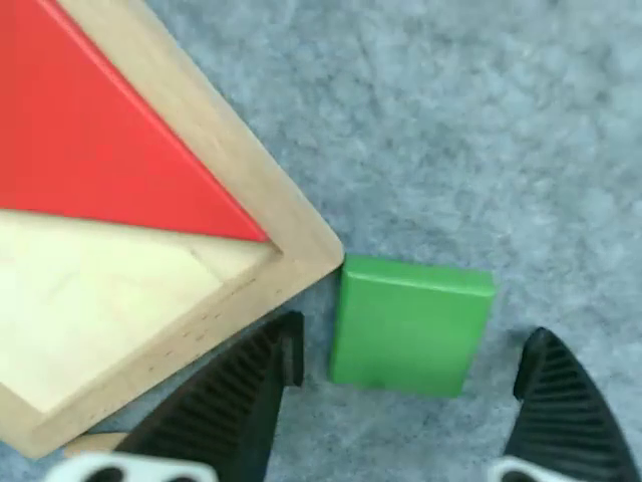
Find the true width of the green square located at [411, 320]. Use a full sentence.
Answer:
The green square located at [411, 320] has a width of 0.036 m.
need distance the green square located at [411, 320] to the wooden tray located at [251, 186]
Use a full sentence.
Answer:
The distance of the green square located at [411, 320] from the wooden tray located at [251, 186] is about 0.050 m.
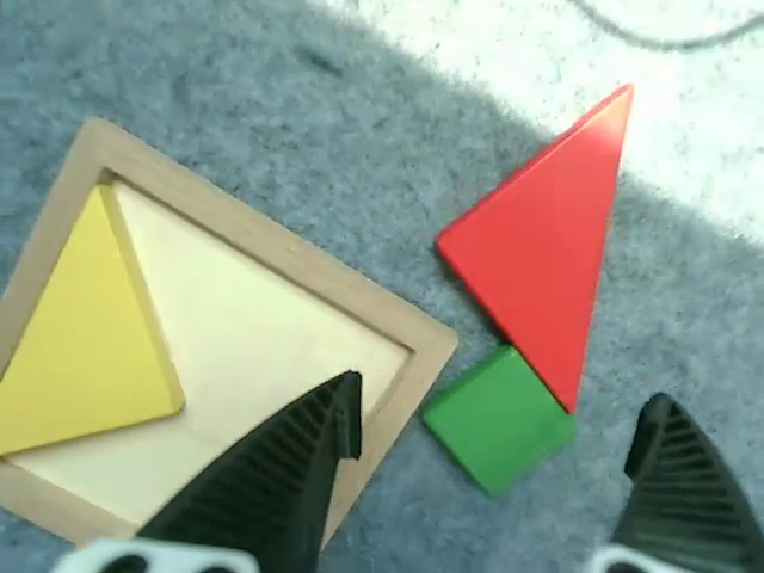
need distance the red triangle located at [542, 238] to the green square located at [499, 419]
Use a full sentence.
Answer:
The distance of the red triangle located at [542, 238] from the green square located at [499, 419] is about 0.057 m.
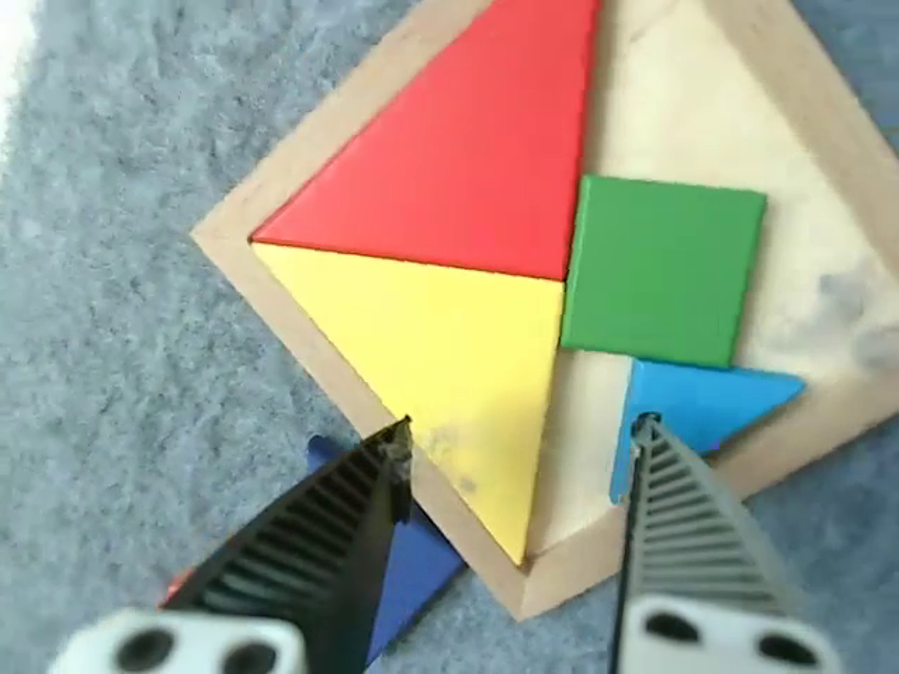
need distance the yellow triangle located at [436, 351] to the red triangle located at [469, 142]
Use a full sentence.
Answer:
The distance of the yellow triangle located at [436, 351] from the red triangle located at [469, 142] is about 0.045 m.
